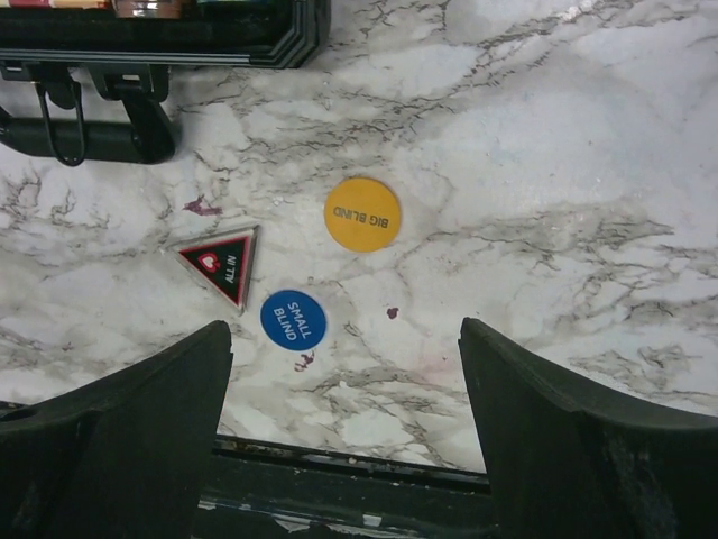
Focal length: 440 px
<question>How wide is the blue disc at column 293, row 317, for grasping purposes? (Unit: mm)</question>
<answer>49 mm</answer>
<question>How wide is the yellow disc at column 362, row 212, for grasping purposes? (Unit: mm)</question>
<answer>47 mm</answer>
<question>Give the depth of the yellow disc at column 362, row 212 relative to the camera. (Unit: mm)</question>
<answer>272 mm</answer>
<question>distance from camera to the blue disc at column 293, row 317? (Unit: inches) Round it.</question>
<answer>12 in</answer>
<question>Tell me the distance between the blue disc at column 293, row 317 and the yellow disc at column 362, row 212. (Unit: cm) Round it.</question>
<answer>10 cm</answer>
